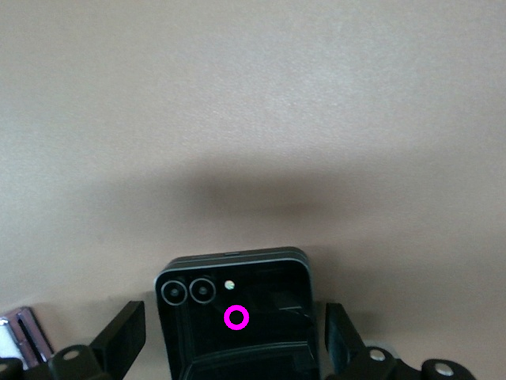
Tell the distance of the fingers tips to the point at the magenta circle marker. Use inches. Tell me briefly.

1.1 in away.

